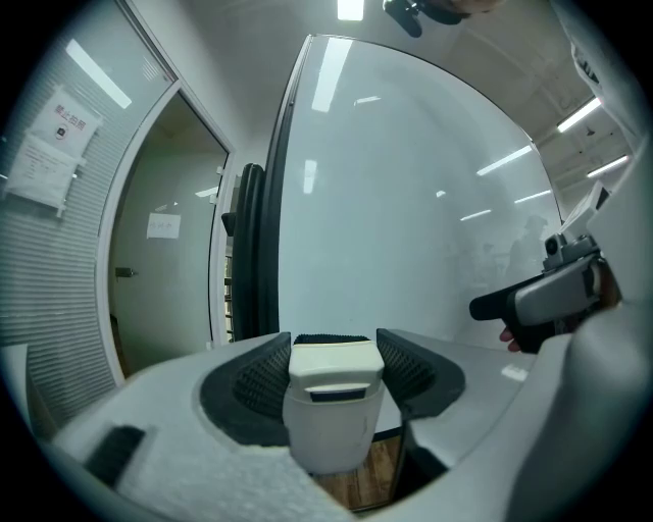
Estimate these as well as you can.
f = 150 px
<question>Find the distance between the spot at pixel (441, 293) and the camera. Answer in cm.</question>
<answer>approx. 15.3 cm</answer>
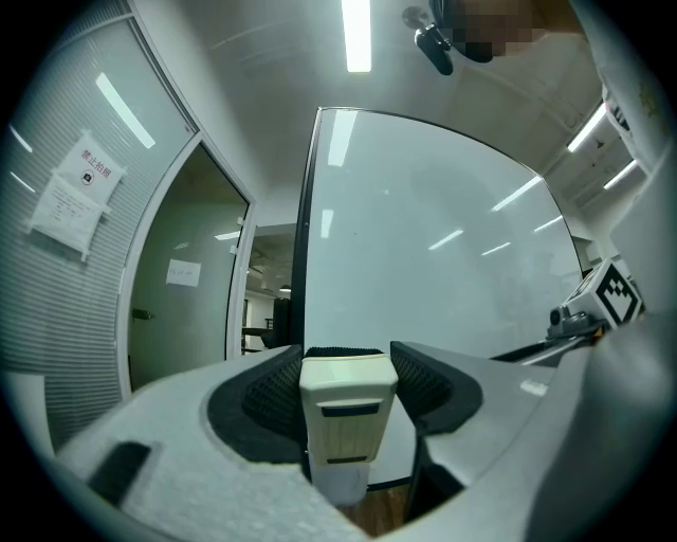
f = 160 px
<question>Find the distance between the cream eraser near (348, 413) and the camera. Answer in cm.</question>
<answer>approx. 5.8 cm</answer>
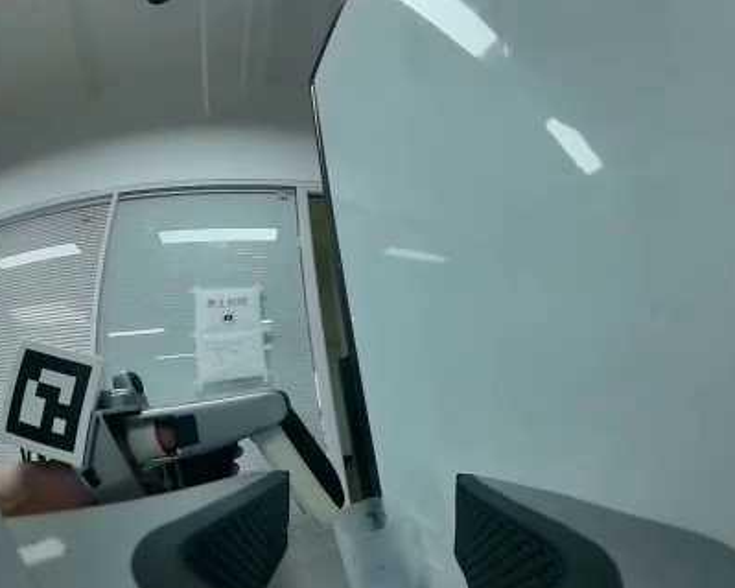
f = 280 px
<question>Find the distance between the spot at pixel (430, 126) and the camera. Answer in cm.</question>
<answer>approx. 20.7 cm</answer>
